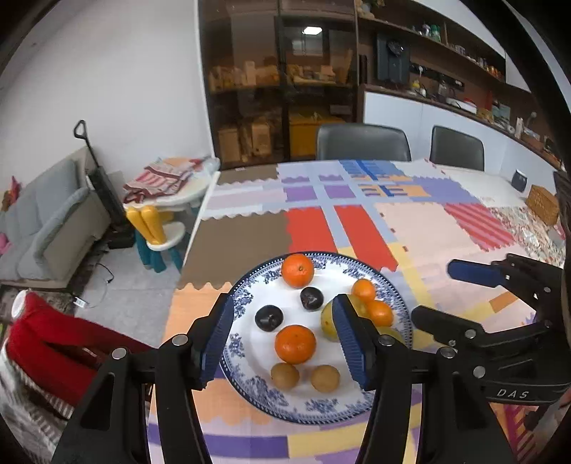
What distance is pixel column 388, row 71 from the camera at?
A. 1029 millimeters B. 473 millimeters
A

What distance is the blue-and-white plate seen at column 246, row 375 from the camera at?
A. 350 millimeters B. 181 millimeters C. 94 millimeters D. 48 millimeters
B

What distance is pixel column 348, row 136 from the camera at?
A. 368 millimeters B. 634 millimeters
B

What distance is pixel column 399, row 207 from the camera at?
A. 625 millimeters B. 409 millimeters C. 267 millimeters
B

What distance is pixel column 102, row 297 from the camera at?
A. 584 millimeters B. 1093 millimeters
B

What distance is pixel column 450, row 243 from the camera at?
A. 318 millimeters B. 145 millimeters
A

